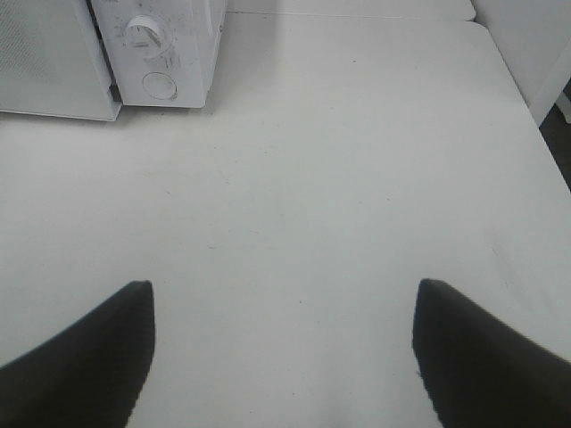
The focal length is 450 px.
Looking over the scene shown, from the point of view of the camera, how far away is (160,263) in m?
0.407

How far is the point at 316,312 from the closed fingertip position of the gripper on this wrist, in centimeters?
27.1

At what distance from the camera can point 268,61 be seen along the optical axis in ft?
2.000

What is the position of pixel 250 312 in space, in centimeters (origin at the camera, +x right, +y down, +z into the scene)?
(-3.0, 9.8, 38.0)

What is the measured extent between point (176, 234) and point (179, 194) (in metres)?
0.049

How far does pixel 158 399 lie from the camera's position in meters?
0.335

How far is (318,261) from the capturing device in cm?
41.4

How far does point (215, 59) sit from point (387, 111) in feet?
0.731

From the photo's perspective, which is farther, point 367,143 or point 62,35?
point 367,143

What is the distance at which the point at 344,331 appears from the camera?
0.372 meters

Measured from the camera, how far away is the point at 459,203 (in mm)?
465

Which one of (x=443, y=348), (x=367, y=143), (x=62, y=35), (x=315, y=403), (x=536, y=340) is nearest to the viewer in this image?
(x=443, y=348)

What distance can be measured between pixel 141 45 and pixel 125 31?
18 mm

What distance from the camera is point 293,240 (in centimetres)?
42.8

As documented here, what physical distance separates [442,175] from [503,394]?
0.437 m

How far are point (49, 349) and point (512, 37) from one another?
689 mm

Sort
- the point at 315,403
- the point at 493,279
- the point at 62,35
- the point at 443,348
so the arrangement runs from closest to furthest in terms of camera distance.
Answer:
the point at 443,348
the point at 315,403
the point at 493,279
the point at 62,35

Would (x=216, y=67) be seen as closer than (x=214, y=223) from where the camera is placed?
No

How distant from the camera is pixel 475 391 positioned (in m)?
0.090

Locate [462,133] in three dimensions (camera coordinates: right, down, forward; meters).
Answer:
(0.212, -0.077, 0.536)

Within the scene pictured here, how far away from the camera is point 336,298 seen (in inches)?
15.39

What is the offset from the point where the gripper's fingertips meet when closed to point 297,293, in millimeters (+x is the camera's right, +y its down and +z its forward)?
(11, 54, 272)

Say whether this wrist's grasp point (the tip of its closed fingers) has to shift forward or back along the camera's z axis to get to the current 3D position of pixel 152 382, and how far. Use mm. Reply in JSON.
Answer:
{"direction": "forward", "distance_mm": 222}

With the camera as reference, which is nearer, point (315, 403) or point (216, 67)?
point (315, 403)

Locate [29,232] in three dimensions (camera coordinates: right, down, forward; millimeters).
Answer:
(-239, 33, 423)

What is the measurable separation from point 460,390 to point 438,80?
0.567 m

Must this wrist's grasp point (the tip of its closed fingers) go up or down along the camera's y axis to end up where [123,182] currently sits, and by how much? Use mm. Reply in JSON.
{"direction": "up", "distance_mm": 47}
